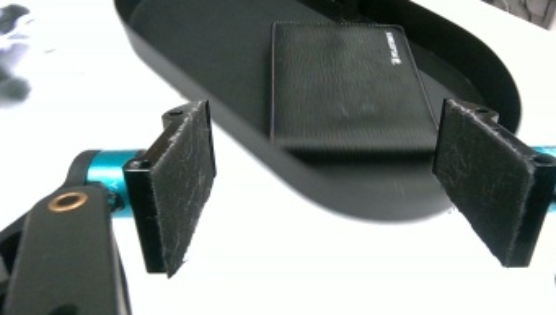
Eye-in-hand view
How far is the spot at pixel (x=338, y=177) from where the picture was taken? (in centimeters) About 18.9 centimeters from the camera.
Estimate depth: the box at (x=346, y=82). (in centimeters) It's 21.5 centimeters away.
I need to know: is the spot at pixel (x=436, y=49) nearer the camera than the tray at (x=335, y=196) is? Nope
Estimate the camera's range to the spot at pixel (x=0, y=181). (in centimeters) It's 19.9 centimeters away.
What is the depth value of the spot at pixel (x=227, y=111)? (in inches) I'd say 7.4 inches.
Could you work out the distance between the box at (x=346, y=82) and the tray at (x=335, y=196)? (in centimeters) 8.0 centimeters or so.
